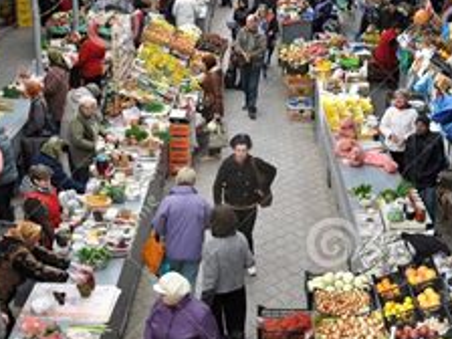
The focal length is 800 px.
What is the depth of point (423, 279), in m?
7.809
